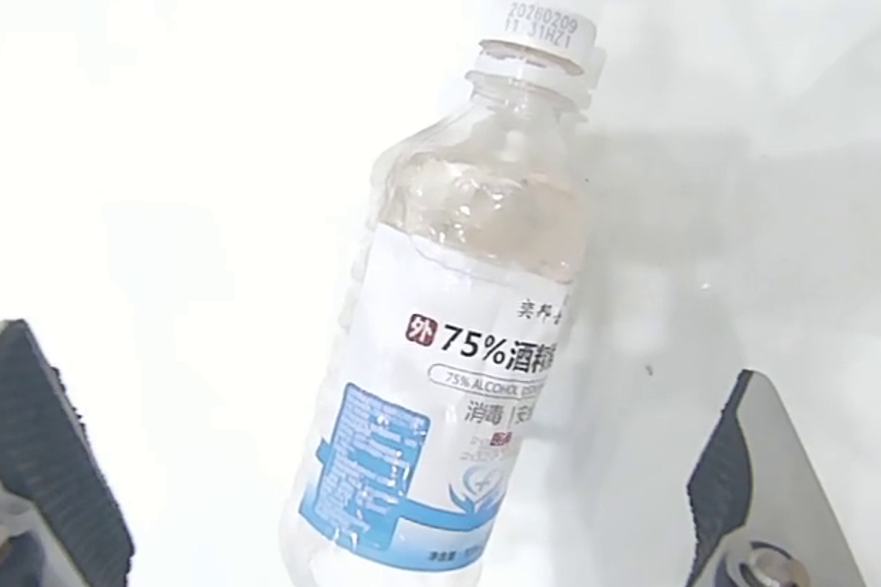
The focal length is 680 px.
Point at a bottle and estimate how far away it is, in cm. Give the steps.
Position in the image: (476, 230)
Opposite edges: (350, 289), (557, 343)
Apparent size = sqrt((557 - 350)^2 + (343 - 289)^2) = 214 px
Real size: about 5.6 cm
Depth = focal length * real size / apparent size = 680 * 5.6 / 214 = 17.8 cm
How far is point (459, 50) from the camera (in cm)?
21.2
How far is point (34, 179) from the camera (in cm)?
24.7
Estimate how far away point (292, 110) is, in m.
0.225
